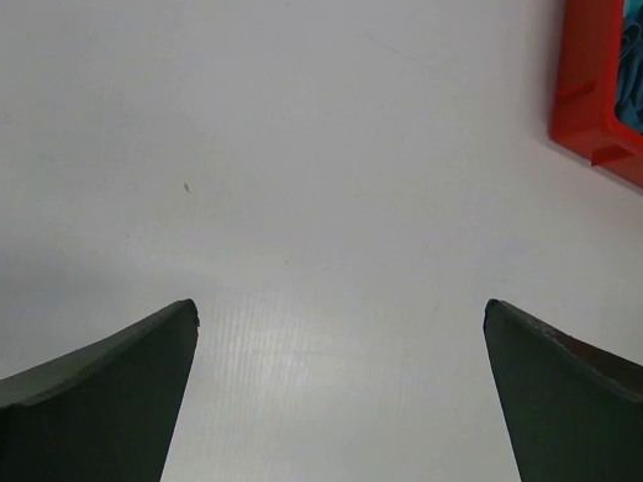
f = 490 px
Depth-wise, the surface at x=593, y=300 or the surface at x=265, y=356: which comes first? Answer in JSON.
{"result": "surface at x=265, y=356"}

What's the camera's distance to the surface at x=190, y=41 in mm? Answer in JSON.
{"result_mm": 357}

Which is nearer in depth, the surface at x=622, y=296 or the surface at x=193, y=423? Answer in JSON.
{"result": "surface at x=193, y=423"}

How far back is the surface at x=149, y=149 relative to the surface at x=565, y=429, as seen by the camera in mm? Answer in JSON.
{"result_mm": 244}

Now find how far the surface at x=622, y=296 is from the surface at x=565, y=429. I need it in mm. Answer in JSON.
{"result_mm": 513}

